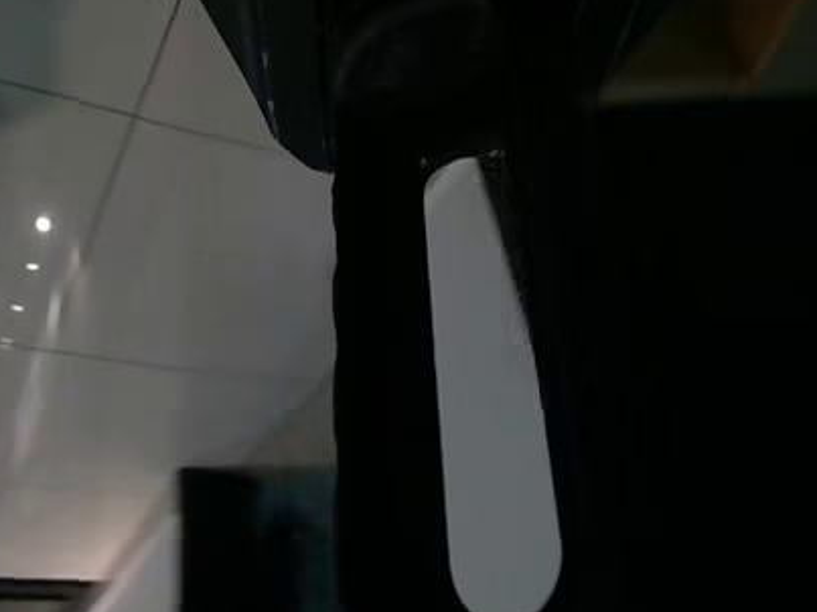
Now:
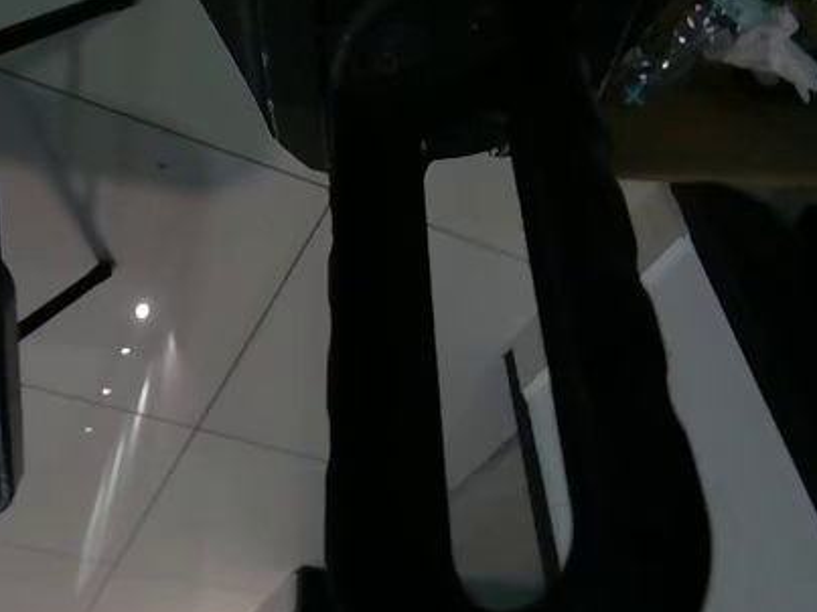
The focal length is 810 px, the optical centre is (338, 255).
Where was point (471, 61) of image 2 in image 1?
on the gripper
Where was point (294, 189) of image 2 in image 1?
[95, 117]
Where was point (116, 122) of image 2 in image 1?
out of view
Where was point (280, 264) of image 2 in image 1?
[95, 190]
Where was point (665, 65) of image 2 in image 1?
out of view
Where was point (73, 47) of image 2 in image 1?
out of view
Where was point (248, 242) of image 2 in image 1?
[57, 170]
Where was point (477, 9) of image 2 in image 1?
on the gripper
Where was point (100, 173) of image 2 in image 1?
out of view
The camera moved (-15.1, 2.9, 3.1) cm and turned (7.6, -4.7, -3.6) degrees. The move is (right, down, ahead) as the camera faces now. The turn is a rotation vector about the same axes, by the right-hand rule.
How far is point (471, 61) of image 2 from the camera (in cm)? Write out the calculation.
In image 1: it moves with the camera, so can't triangulate
Depth by eye ≈ 6.6 cm
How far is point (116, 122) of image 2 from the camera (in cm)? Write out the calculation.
In image 1: out of view, so can't triangulate
Depth by eye ≈ 88.4 cm
